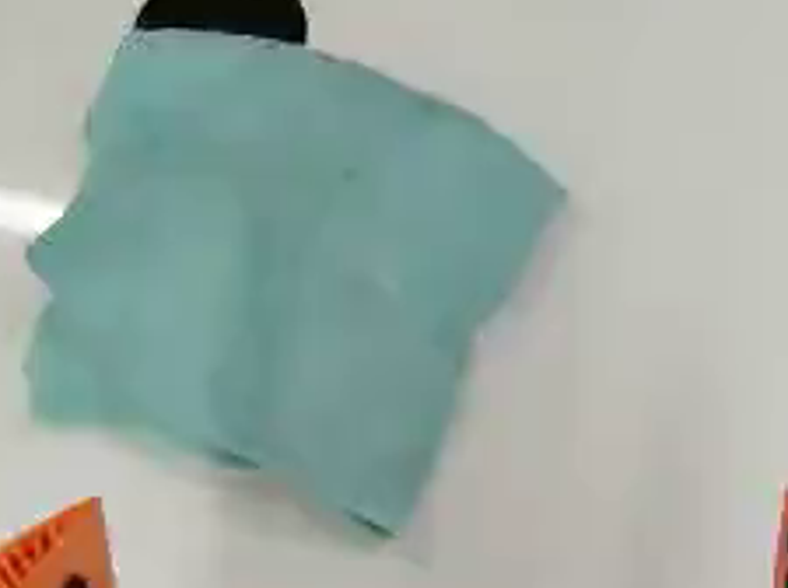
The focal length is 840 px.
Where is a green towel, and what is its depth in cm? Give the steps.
Position in the image: (288, 278)
Opposite edges: (81, 171), (471, 361)
Size in the image = √((471 − 81)² + (361 − 171)²) = 434 px
True size ≈ 19.6 cm
Depth = focal length × true size / size in the image = 840 × 19.6 / 434 = 37.9 cm
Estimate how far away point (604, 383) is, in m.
0.37
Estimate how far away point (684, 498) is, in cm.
35.2
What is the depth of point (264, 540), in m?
0.34
